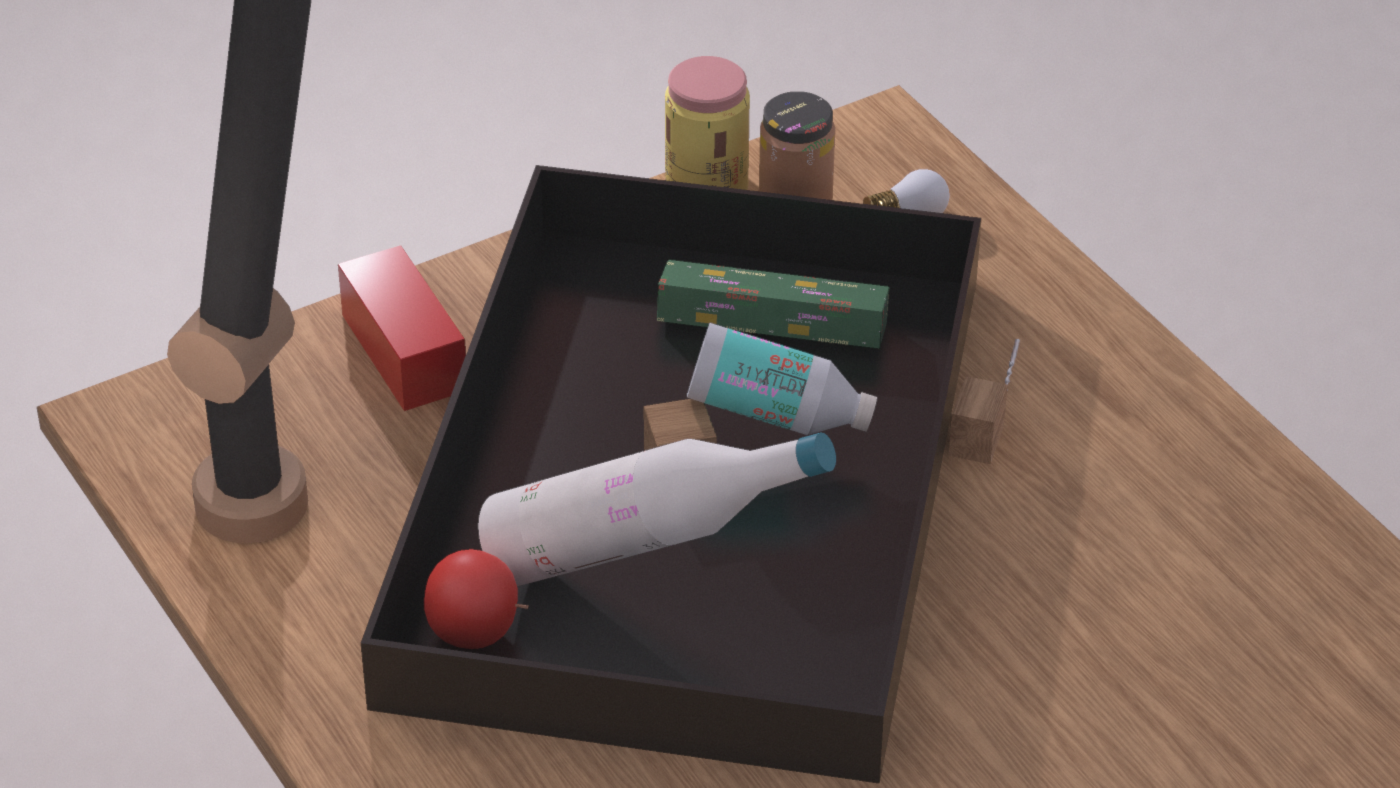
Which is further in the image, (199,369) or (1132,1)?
(1132,1)

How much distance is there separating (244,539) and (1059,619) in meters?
0.661

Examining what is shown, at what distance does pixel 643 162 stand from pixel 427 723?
5.374 feet

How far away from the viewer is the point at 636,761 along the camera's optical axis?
2.469 meters

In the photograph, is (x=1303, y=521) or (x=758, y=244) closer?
(x=1303, y=521)

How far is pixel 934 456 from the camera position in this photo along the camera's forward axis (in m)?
2.614

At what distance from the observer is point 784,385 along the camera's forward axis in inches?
104.44

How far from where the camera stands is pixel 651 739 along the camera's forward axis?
2468 millimetres

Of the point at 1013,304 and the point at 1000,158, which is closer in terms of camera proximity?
the point at 1013,304

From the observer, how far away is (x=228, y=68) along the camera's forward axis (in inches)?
91.94

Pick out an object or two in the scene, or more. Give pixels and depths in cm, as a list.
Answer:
- bottle (775,384): 265.3 cm
- jar (707,123): 289.5 cm

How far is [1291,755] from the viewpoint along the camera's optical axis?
247.6 cm

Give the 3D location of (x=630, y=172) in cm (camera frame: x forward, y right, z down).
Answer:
(402.2, -8.6, -27.4)

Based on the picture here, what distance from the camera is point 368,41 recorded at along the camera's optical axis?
4226 millimetres

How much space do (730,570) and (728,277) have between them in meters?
0.324

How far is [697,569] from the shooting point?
2619 mm

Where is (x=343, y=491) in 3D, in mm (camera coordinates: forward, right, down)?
(2690, -295, 81)

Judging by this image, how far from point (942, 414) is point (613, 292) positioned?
1.218ft
